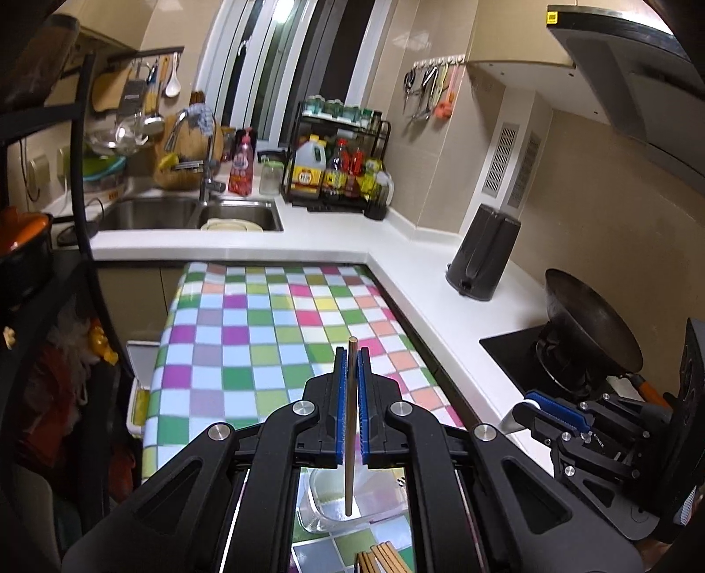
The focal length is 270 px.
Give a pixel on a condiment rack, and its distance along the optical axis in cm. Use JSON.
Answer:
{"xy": [339, 167], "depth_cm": 101.4}

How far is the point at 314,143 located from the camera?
3.084ft

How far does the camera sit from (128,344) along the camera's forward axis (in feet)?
2.06

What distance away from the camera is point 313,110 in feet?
2.86

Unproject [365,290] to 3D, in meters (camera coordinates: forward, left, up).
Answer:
(0.689, -0.032, -0.009)

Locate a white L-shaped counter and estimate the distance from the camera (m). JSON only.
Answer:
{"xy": [422, 282], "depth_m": 0.703}

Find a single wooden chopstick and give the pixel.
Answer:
(351,423)

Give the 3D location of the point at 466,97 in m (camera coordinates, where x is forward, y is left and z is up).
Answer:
(0.687, -0.380, 0.633)

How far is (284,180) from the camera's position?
1048 mm

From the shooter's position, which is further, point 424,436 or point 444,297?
point 444,297

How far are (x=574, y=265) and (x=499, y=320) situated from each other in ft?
1.33

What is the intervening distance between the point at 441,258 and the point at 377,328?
44.7cm

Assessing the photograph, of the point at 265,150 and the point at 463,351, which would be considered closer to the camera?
the point at 463,351

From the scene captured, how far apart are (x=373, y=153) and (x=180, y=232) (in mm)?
849

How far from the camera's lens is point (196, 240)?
60.5cm

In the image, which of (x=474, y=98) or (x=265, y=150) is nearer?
(x=474, y=98)

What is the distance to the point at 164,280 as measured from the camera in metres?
0.60

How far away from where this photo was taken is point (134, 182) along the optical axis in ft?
2.67

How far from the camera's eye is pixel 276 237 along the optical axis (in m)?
0.73

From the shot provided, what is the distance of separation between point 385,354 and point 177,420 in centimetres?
38.1

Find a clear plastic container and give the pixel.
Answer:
(383, 506)

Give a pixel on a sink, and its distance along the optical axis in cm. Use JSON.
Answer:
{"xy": [238, 216], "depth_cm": 94.2}

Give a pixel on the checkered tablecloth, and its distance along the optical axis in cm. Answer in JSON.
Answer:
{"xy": [247, 334], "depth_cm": 45.9}
